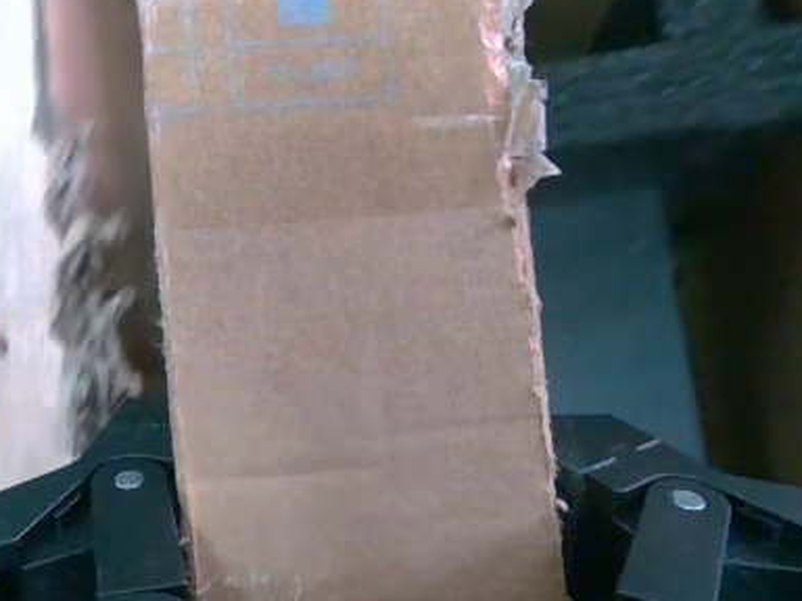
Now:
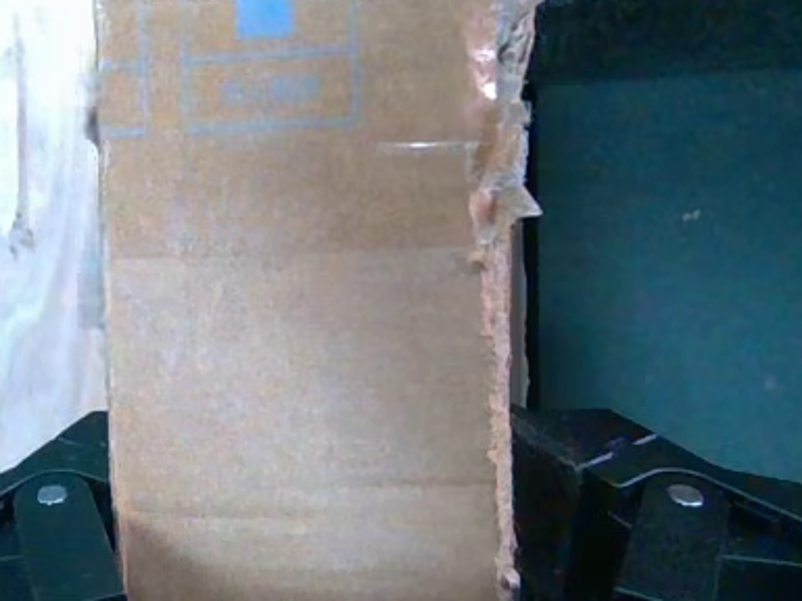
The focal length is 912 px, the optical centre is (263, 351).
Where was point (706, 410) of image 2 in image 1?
hidden
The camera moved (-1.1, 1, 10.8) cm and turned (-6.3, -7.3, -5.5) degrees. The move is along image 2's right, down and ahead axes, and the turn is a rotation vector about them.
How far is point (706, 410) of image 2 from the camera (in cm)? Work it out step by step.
Match in image 1: hidden, so can't triangulate
Estimated depth ~ 31.8 cm
